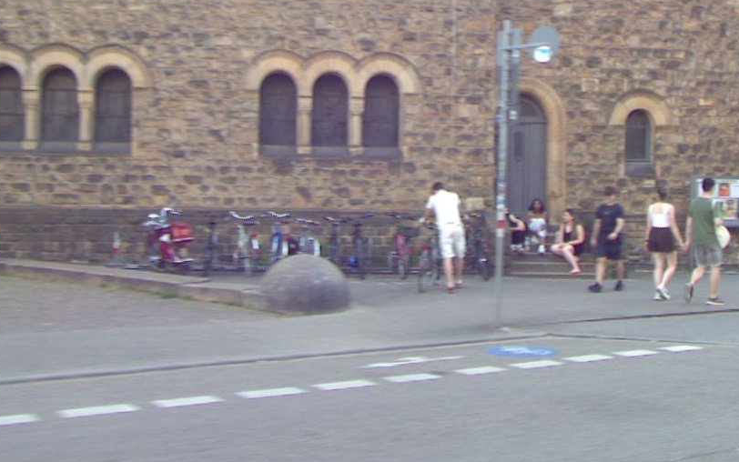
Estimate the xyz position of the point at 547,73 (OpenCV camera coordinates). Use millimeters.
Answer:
(3803, -3262, 19282)

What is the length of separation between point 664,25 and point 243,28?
920 centimetres

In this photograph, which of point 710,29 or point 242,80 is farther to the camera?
point 710,29

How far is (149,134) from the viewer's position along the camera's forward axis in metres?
17.1

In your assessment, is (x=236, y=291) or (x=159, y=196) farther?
(x=159, y=196)

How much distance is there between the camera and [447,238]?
47.9 feet

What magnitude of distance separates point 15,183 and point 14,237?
1001mm

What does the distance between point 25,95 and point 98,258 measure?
344cm

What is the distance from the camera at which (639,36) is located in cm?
1959

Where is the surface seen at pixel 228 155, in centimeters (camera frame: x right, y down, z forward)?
(-275, -142, 1728)

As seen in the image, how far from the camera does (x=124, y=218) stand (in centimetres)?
1697

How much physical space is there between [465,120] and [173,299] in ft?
26.4

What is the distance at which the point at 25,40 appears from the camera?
1671cm

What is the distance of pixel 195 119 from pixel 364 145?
11.1ft

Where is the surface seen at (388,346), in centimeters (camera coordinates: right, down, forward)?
(19, 115, 944)

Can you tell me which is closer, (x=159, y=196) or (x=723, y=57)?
(x=159, y=196)

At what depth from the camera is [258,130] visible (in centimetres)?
1780

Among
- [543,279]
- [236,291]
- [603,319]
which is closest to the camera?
[603,319]

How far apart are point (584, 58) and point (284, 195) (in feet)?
23.5

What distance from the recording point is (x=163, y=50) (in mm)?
17097

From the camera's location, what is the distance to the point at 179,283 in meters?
12.7

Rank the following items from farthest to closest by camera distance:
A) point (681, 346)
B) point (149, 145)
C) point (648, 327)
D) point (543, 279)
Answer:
point (149, 145)
point (543, 279)
point (648, 327)
point (681, 346)

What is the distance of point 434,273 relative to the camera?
15.2 m
